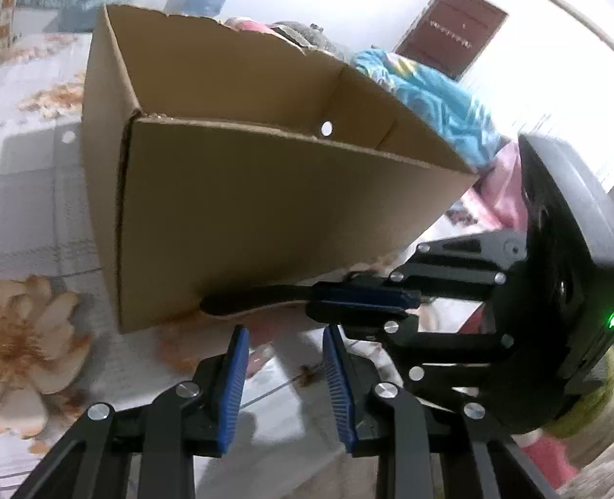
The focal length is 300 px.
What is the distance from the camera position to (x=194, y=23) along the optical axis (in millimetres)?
197

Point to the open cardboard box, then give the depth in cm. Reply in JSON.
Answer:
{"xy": [282, 209], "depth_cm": 10.7}

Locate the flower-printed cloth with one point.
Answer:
(10,339)

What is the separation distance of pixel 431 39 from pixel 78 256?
330.3 centimetres

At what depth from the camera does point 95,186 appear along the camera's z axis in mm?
106

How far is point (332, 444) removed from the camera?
139 mm

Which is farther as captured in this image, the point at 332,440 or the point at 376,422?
the point at 332,440

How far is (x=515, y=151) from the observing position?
604 mm

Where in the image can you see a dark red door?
(450, 30)

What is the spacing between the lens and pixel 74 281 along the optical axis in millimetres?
121

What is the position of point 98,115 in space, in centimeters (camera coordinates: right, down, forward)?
(-8.9, -6.0, 9.6)

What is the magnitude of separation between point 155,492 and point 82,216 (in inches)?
6.64

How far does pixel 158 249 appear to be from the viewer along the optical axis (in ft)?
0.289

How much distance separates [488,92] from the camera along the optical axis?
2038 millimetres

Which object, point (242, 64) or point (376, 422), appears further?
point (242, 64)

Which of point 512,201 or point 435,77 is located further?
point 435,77

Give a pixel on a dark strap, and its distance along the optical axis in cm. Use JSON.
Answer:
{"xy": [253, 298], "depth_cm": 14.8}

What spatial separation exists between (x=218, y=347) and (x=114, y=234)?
9.0 centimetres

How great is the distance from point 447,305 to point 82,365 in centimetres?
31.7

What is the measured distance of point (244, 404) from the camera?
0.132 m

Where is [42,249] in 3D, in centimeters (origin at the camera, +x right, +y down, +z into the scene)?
(-14.8, -0.3, 11.7)
